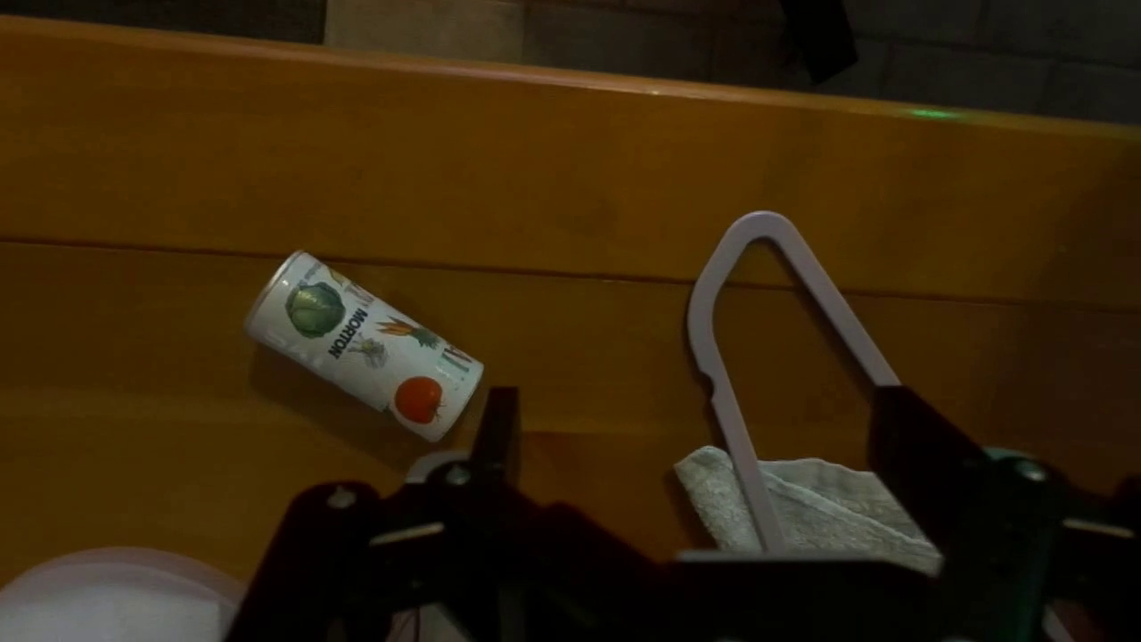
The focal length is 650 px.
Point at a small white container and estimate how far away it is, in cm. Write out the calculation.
Position in the image: (318, 319)
Edge pixels: (266, 286), (461, 409)
Apparent span = √((461 - 266)² + (409 - 286)²) = 231 px
True span ≈ 8.8 cm
Distance = focal length × true span / apparent span = 650 × 8.8 / 231 = 24.8 cm
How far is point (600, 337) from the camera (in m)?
0.310
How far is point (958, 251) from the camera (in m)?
0.310
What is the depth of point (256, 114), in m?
0.270
